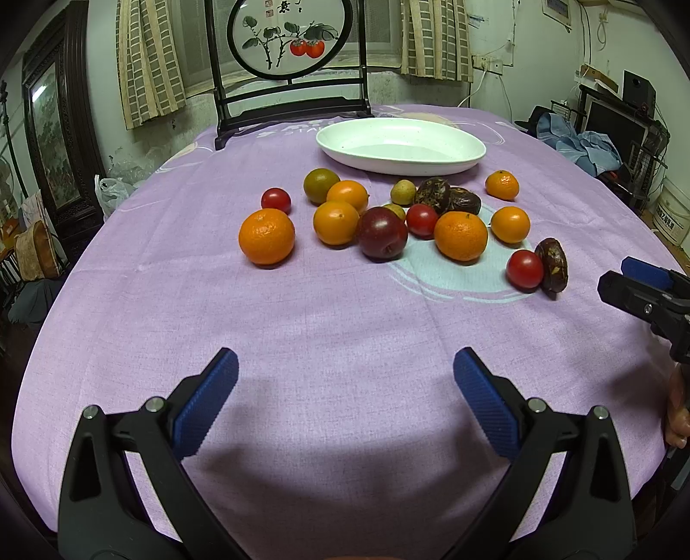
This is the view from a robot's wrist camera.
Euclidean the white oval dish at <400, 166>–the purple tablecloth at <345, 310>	18 cm
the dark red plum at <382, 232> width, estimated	4 cm
